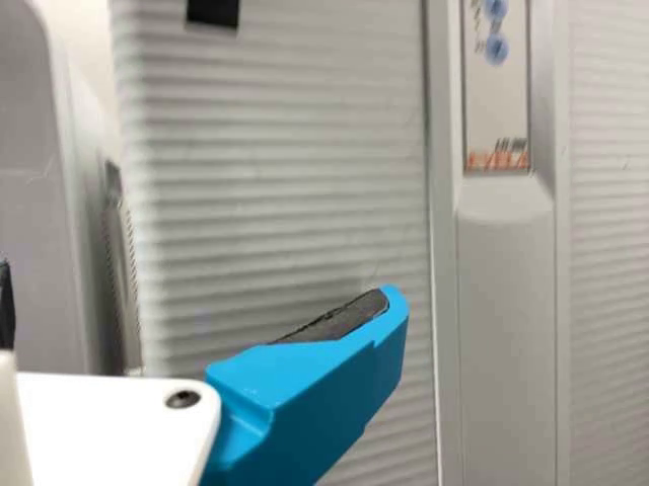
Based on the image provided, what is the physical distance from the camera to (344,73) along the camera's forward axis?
0.613 feet

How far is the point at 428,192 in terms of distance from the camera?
202 millimetres

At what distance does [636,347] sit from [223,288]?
228mm

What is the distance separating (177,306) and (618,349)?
229 mm

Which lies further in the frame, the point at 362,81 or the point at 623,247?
the point at 623,247

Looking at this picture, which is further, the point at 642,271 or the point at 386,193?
the point at 642,271

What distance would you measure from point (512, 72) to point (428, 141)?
0.056 m

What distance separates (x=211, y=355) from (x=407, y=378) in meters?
0.087

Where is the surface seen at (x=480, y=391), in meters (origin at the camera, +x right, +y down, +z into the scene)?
(0.073, 0.070, 0.215)

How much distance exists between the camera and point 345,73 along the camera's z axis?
18.7cm

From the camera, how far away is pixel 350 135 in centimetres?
18.9

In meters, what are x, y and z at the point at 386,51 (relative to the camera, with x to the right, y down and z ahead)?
(0.026, -0.080, 0.192)

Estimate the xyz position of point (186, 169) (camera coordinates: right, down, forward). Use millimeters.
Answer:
(-51, -27, 170)

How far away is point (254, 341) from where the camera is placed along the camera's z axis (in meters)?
0.183

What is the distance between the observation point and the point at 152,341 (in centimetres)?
17.3

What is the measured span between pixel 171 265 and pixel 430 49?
0.459ft

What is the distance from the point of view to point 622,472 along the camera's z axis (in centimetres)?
25.6

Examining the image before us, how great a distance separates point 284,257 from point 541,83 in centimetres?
14.8

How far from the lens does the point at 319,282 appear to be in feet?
0.622

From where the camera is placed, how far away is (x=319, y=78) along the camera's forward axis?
18.4 cm
